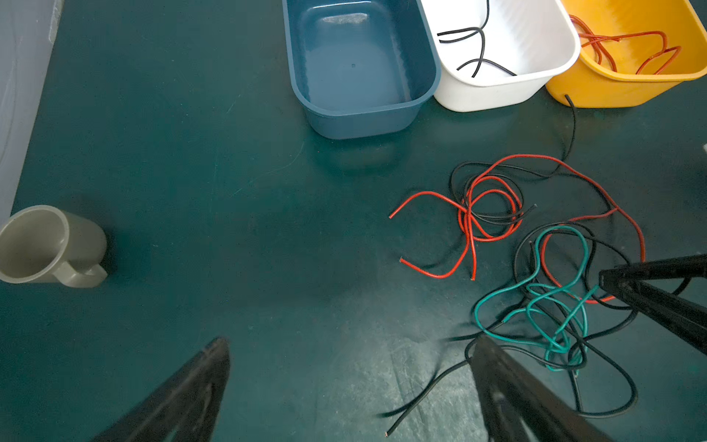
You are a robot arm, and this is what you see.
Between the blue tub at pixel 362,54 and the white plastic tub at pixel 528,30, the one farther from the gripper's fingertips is the white plastic tub.
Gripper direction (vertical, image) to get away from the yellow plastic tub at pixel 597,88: down.
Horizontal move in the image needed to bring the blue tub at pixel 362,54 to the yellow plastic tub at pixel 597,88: right.
